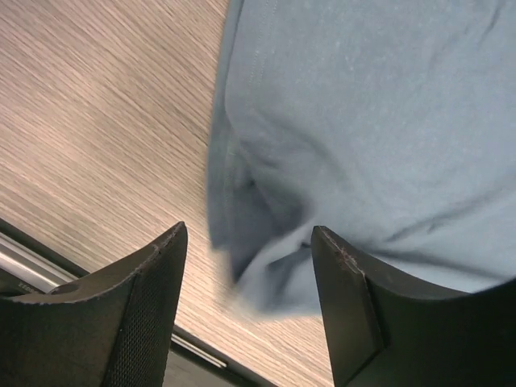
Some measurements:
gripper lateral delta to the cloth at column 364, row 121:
Right 8.6 cm
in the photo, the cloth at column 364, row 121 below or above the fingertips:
Above
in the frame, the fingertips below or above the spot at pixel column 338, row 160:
Below
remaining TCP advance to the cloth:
11.7 cm
